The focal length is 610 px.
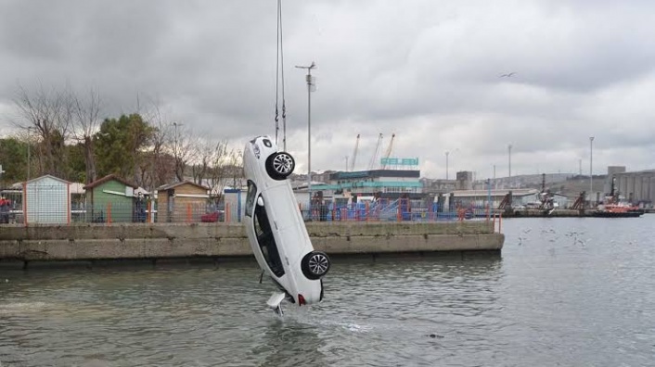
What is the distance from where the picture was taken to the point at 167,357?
14234mm

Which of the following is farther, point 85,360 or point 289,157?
point 289,157

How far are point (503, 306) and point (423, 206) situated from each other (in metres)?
24.1

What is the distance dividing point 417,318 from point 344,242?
52.2 ft

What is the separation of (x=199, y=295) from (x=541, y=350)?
12.8m

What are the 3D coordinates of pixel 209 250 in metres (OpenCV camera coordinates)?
(-6.29, 3.58, 32.44)

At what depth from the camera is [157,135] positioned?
67375mm

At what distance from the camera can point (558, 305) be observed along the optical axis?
2206cm

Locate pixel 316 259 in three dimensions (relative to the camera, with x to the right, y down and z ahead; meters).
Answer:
(-0.28, 2.00, 16.16)

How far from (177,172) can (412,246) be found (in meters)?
35.5

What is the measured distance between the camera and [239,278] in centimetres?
2778

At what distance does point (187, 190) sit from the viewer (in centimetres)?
3688

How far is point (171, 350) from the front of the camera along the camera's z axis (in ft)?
48.5

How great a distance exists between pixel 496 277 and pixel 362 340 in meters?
15.3

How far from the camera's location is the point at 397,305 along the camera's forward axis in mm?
21281

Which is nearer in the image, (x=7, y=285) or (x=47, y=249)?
(x=7, y=285)

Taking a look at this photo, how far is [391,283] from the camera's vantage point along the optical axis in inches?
1056

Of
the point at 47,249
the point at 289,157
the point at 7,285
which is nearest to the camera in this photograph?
the point at 289,157

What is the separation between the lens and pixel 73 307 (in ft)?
66.5

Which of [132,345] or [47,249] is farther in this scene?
[47,249]

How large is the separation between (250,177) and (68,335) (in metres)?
6.34

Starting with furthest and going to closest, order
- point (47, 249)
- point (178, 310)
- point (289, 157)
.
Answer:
1. point (47, 249)
2. point (178, 310)
3. point (289, 157)

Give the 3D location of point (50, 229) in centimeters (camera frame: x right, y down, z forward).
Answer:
(-1378, 229, 3038)
